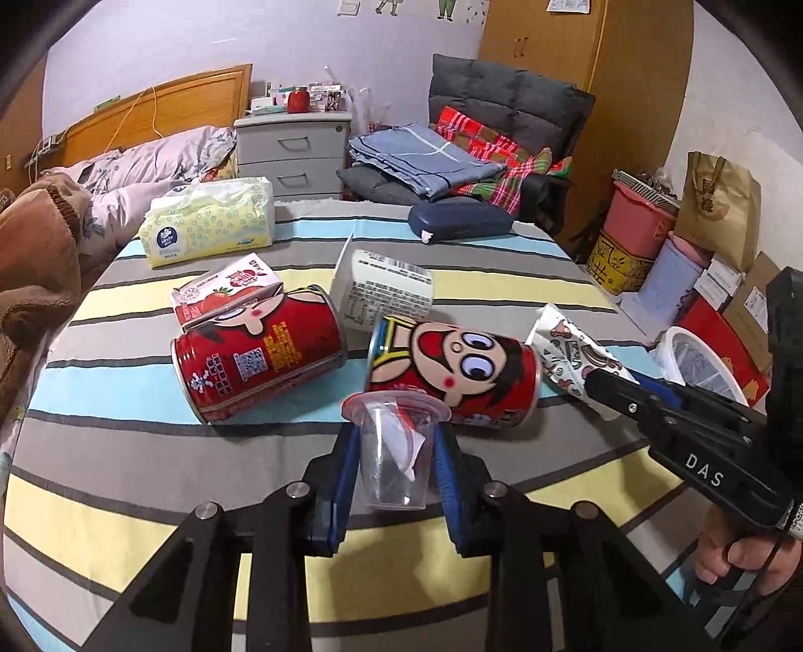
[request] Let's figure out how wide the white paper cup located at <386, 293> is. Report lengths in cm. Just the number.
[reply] 5.7
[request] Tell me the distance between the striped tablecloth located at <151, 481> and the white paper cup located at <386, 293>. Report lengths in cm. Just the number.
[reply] 16.8
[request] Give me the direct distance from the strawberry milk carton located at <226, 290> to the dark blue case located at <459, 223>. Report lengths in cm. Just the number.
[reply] 25.0
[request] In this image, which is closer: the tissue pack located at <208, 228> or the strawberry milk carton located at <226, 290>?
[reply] strawberry milk carton
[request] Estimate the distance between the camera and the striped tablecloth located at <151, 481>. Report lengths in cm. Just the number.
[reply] 10.9
